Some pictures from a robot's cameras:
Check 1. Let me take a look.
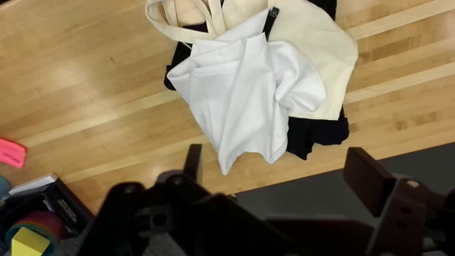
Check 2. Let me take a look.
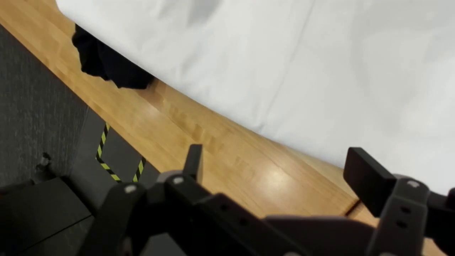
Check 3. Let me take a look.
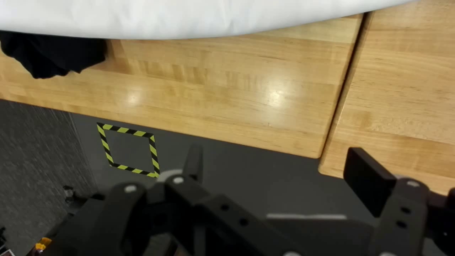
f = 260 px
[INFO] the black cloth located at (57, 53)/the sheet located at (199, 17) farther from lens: black cloth
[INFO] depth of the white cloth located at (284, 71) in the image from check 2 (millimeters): 308
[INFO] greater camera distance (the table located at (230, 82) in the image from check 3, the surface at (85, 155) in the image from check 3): surface at (85, 155) in the image from check 3
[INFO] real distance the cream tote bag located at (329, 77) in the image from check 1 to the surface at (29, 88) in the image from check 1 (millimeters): 631
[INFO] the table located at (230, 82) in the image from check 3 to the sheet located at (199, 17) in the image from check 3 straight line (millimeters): 102
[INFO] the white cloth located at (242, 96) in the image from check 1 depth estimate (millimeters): 468
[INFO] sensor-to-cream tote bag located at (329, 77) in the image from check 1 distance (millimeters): 507
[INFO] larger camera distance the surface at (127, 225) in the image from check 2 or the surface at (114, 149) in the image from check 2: surface at (114, 149) in the image from check 2
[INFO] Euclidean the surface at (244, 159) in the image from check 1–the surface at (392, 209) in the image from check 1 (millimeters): 556
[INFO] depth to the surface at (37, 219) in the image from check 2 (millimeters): 1780
